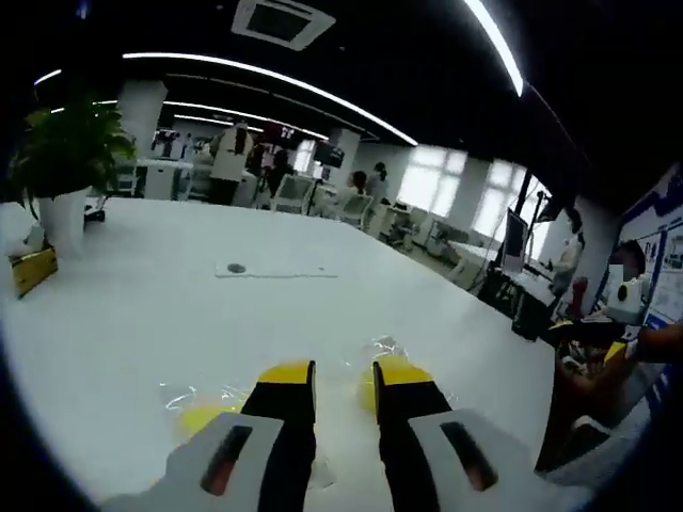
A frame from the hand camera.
camera to the spot at (370, 438) distance pls
(Unit: cm) A rough figure will do. Number only. Answer: 18
Is the spot at (513, 364) nearer to the point the photo was taken from than the spot at (358, 358)? Answer: No
Based on this photo, what's the distance between the spot at (370, 438) and the spot at (513, 364)? (Unit: cm) A rough figure will do. Number only. Answer: 38
What distance is the spot at (423, 234) from the camera at? (Unit: cm) A rough figure will do. Number only. Answer: 496
What's the range from the camera to the spot at (427, 153)? (Unit: cm) A rough figure will do. Number only. Answer: 509
Can you tell if the spot at (365, 339) is more than 20cm away from the camera? Answer: Yes
